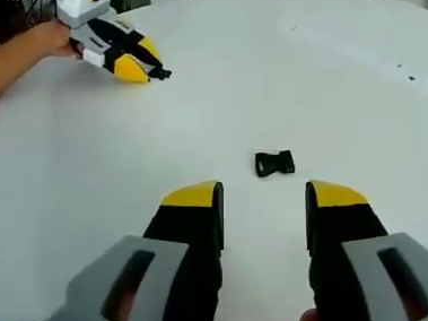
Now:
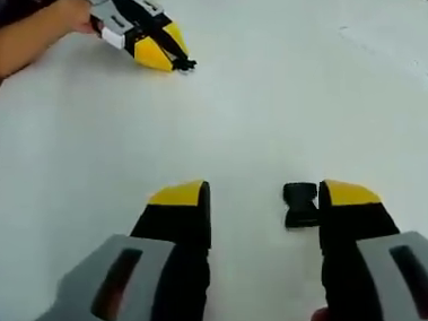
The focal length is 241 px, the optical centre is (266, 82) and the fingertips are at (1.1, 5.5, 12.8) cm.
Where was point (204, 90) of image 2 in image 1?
[179, 98]
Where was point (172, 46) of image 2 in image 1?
[149, 59]
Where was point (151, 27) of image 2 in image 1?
[127, 44]
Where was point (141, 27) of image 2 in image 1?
[118, 45]
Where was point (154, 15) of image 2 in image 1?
[127, 32]
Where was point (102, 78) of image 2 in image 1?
[84, 95]
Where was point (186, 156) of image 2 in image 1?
[170, 161]
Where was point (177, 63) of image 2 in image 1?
[154, 74]
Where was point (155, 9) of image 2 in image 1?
[127, 27]
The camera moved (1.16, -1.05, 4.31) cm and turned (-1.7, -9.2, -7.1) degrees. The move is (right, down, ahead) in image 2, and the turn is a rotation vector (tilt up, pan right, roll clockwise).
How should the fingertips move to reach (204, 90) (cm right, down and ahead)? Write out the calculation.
In image 1: (179, 98)
Lens distortion: too large to triangulate
Estimated depth ≈ 22.6 cm
Right of the camera = (x - centre x) × depth / focal length = (204 - 266) × 22.6 / 241 = -5.8 cm
Down from the camera = (y - centre y) × depth / focal length = (90 - 82) × 22.6 / 241 = 0.8 cm
From the fingertips = (right, down, depth) - fingertips = (-5.8, 0.8, 22.6) - (1.1, 5.5, 12.8) = (-6.9, -4.7, 9.8) cm
Between the fingers? no
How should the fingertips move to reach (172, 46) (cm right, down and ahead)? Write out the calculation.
In image 1: (149, 59)
Lens distortion: too large to triangulate
Estimated depth ≈ 25.8 cm
Right of the camera ≈ -10.7 cm
Down from the camera ≈ -4.0 cm
From the fingertips = (right, down, depth) - fingertips = (-10.7, -4.0, 25.8) - (1.1, 5.5, 12.8) = (-11.8, -9.5, 13.0) cm
Between the fingers? no
